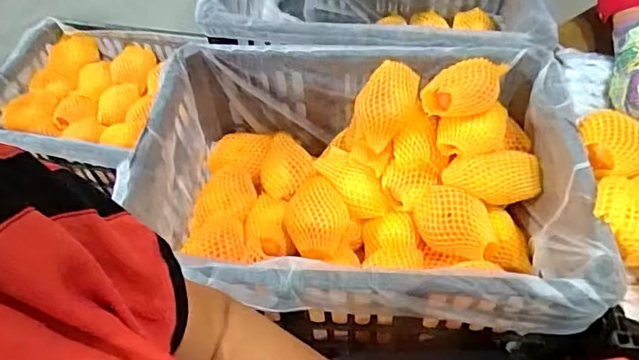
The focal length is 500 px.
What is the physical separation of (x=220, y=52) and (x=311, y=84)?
0.441 ft

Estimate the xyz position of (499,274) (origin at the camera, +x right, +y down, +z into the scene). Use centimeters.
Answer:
(16.5, 8.6, 45.5)

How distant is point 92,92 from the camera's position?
3.892 ft

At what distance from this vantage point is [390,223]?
68.6cm

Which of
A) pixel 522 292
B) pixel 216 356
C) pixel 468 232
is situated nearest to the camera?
pixel 216 356

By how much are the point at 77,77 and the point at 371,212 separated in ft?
2.855

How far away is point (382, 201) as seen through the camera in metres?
0.690

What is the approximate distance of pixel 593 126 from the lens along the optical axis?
567 millimetres

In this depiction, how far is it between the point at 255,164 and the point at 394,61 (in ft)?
0.871

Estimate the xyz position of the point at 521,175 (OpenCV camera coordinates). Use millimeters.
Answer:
(254, -5, 621)

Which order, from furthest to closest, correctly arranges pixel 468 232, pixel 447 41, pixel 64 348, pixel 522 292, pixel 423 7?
pixel 423 7, pixel 447 41, pixel 468 232, pixel 522 292, pixel 64 348

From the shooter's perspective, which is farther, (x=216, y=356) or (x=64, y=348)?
(x=216, y=356)

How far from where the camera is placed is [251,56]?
695 mm

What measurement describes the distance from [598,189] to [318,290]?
299 millimetres

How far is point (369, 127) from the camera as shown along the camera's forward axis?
0.676 metres

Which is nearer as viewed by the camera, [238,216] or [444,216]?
[444,216]

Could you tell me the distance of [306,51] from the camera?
2.294 feet

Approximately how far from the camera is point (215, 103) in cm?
75.3

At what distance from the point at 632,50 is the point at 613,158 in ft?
0.737

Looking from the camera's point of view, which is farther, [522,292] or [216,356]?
[522,292]

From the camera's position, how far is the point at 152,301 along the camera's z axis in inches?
11.34

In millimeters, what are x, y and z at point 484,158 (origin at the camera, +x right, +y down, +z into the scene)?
(212, -28, 635)

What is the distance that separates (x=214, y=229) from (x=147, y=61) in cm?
66.0
